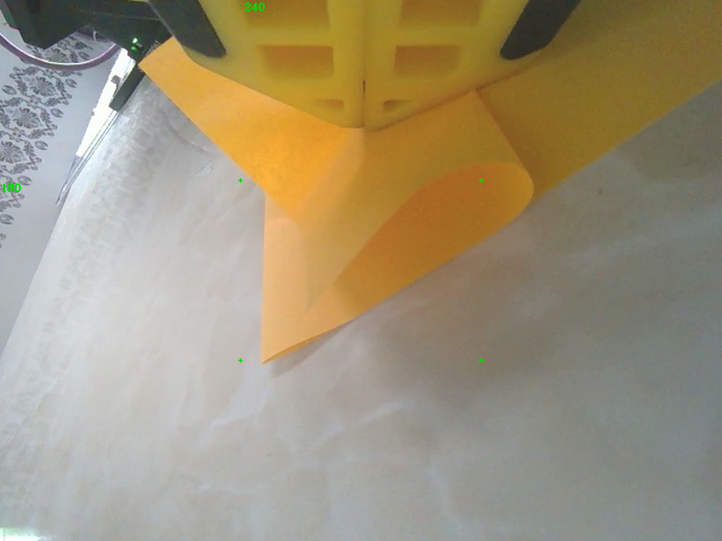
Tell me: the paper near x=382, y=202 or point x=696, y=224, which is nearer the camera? point x=696, y=224
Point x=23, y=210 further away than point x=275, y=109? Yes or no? yes
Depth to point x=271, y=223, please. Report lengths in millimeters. 109 millimeters
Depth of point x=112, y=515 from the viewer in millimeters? 118 millimeters
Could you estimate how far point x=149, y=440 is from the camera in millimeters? 118 millimeters
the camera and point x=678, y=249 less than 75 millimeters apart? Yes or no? yes
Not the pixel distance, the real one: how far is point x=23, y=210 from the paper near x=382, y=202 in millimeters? 652 millimeters
